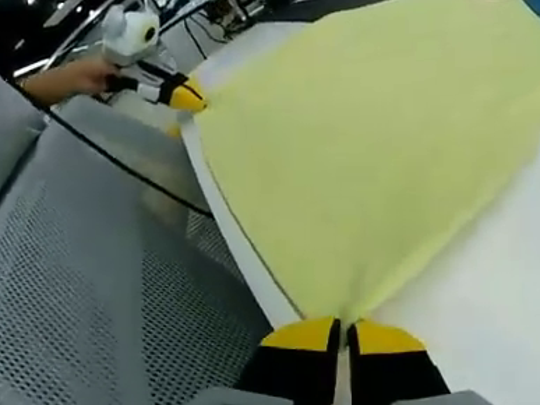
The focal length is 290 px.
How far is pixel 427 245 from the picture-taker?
0.414 feet

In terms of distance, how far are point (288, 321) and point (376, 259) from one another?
2.28 inches

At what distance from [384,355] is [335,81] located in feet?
0.799

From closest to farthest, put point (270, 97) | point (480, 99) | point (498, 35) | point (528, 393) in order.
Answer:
point (528, 393)
point (480, 99)
point (498, 35)
point (270, 97)

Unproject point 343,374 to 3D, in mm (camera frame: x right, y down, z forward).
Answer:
(30, 82, 118)

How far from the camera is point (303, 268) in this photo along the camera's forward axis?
0.163 m

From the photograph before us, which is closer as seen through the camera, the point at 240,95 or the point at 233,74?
the point at 240,95

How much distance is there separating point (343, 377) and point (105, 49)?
1.452 feet

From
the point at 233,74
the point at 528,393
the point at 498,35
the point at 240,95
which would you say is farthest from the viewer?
the point at 233,74

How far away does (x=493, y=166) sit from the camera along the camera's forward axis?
12.6 centimetres

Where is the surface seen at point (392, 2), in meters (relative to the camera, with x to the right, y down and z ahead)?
(0.161, -0.288, 0.323)

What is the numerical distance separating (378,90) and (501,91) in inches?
3.96

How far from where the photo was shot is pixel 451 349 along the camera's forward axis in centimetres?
9.8

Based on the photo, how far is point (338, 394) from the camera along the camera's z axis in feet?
0.376

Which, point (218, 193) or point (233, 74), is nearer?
point (218, 193)

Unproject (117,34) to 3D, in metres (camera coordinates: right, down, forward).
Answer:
(-0.217, -0.212, 0.310)

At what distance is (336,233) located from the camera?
163 millimetres

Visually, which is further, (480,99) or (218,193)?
(218,193)

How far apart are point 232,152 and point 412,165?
171 millimetres

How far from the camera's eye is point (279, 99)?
291mm

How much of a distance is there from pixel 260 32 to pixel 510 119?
525mm

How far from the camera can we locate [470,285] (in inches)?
4.25

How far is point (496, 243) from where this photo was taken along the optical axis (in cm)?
11.0
